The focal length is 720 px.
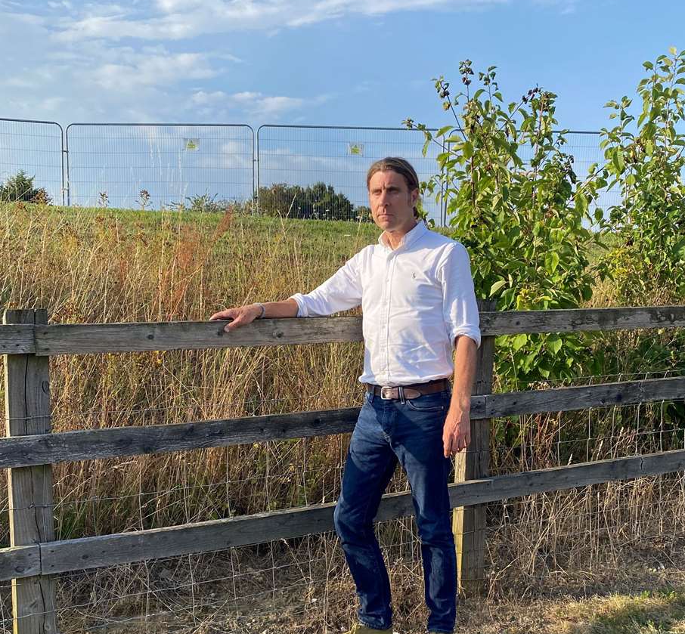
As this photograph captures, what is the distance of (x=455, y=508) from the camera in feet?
12.4

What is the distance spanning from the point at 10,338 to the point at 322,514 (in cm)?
159

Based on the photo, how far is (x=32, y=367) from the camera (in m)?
2.84

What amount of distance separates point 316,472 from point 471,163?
214 centimetres

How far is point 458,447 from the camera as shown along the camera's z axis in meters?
2.87

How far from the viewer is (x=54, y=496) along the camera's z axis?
4032mm

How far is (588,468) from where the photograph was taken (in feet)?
13.4

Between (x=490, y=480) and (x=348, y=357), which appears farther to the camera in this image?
(x=348, y=357)

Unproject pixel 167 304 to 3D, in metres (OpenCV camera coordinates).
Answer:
(-1.31, -0.09, 5.41)

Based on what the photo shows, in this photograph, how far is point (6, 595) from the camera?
3.75 metres

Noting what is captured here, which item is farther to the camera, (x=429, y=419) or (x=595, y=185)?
(x=595, y=185)

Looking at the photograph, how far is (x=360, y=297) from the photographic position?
3.35 metres

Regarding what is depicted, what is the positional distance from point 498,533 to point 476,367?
128 cm

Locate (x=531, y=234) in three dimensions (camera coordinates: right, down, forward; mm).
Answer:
(1176, -513, 4441)

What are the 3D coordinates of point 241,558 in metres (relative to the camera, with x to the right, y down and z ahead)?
(-0.59, 1.41, 4.18)

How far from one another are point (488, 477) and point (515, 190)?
1.75 m

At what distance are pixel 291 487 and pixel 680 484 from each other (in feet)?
8.95

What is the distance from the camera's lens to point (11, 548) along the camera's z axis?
9.24 feet

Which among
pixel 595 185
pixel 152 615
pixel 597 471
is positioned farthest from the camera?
pixel 595 185

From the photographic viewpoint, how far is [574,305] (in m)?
4.47

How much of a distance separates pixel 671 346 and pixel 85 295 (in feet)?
14.2

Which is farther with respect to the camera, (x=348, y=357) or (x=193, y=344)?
(x=348, y=357)

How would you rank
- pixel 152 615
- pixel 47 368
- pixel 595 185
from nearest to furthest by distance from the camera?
1. pixel 47 368
2. pixel 152 615
3. pixel 595 185
